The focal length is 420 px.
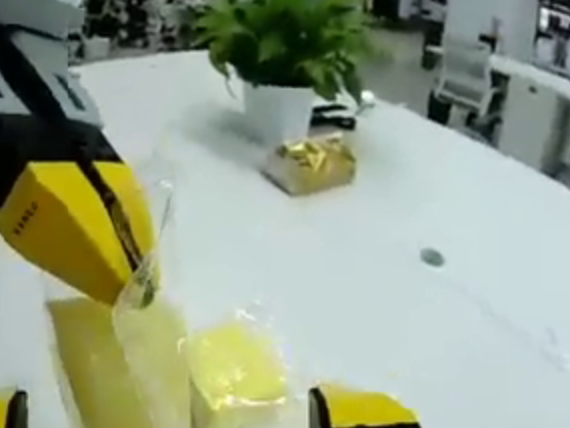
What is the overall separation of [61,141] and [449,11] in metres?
5.641

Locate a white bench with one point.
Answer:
[563,335]

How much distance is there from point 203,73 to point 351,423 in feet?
5.206

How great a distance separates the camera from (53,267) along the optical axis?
0.110 metres

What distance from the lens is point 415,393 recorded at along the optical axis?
1.236 ft

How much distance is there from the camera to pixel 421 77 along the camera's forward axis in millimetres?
4452

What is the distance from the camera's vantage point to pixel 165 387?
4.81 inches

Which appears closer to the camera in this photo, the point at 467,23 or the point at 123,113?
the point at 123,113

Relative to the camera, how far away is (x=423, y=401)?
367 mm

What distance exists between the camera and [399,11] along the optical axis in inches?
196.17

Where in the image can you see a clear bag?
(169, 407)

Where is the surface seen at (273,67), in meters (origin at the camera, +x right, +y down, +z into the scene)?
(-0.014, -0.280, 0.779)

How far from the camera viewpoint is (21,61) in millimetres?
132

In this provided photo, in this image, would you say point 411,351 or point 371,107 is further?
point 371,107

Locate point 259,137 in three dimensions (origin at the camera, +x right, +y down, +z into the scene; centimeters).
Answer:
(-5.2, -16.2, 88.5)

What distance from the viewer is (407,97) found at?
4353 mm

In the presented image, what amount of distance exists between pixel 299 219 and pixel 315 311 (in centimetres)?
19.9

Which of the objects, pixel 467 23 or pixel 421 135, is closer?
pixel 421 135

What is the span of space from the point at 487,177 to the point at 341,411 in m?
0.906
